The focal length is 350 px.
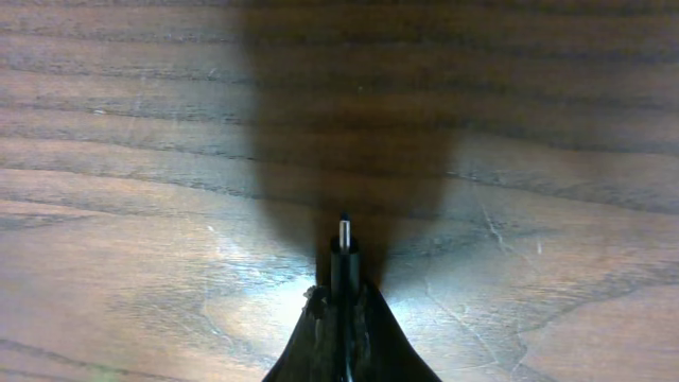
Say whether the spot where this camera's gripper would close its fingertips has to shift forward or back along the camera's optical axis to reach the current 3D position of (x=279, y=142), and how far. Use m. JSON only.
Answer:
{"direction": "back", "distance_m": 0.020}

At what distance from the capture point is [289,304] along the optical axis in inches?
3.88

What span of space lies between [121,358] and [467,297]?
0.120 m

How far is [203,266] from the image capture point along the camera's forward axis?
3.75 inches

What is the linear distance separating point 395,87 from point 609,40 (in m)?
0.037

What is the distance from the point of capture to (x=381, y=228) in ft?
0.270

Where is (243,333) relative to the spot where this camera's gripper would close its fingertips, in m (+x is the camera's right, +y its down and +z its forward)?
(-0.029, 0.010, 0.012)

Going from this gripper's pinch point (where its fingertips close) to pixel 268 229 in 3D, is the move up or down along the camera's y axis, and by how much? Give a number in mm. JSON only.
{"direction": "up", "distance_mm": 25}

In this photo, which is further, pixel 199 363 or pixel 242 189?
pixel 199 363

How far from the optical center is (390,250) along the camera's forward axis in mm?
85

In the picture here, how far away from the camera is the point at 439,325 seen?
96 mm

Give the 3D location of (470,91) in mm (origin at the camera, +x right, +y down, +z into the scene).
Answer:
(25, -18, 65)

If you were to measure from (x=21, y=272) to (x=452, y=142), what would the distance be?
0.131m

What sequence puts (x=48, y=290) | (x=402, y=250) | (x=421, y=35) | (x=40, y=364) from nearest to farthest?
(x=421, y=35) → (x=402, y=250) → (x=48, y=290) → (x=40, y=364)

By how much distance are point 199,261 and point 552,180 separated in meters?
0.088

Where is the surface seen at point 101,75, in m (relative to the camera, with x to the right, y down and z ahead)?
(-0.049, -0.024, 0.071)

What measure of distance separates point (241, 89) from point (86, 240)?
0.218ft

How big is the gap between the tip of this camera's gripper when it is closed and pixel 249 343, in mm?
34

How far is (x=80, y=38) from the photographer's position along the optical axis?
68 millimetres

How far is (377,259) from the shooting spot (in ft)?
0.285

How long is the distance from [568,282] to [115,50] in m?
0.114

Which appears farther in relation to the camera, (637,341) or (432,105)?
(637,341)

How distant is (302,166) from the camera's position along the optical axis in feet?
0.252

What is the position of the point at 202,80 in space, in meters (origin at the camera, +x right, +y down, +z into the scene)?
(-0.027, -0.022, 0.069)

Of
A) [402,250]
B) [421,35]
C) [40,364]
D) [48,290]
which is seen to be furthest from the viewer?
[40,364]

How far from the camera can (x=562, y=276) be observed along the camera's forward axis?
0.272ft
